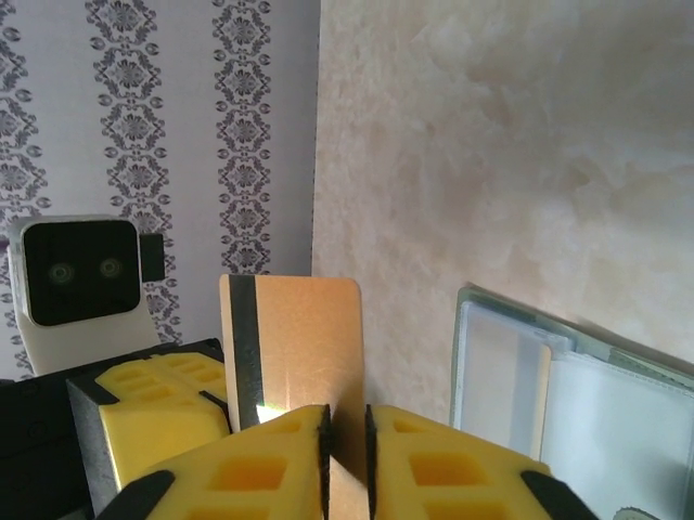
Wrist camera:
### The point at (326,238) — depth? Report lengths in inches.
19.6

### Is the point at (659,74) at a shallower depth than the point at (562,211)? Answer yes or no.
yes

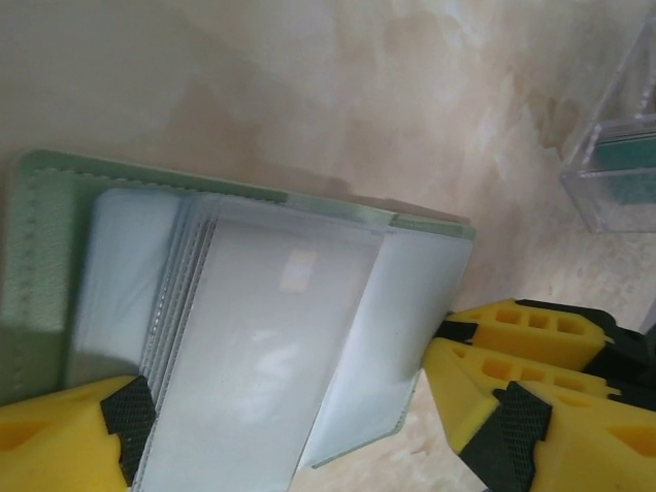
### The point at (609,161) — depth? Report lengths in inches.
8.8

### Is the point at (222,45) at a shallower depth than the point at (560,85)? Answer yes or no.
yes

